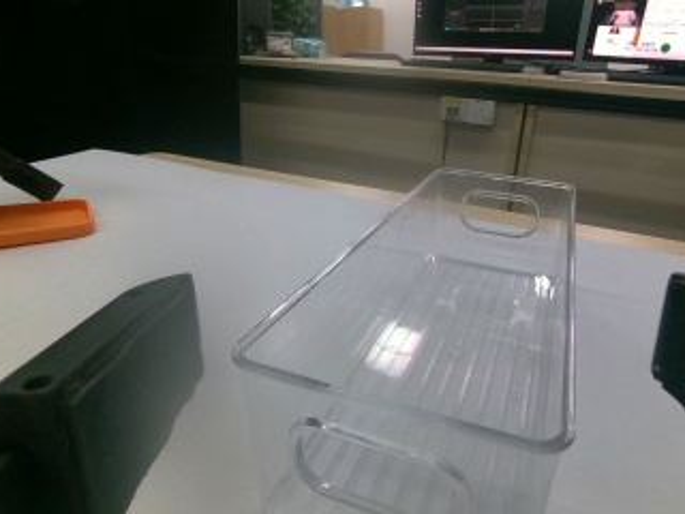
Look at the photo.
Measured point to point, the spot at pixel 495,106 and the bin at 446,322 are 130.5cm apart.
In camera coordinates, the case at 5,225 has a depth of 41.7cm.
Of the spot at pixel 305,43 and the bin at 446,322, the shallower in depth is the bin at 446,322.
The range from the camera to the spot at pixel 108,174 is 58.1cm.
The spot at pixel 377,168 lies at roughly 166.3cm from the camera.
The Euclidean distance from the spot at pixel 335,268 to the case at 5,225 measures 35.6cm.
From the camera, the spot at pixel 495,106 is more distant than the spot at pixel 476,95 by 32.9cm.
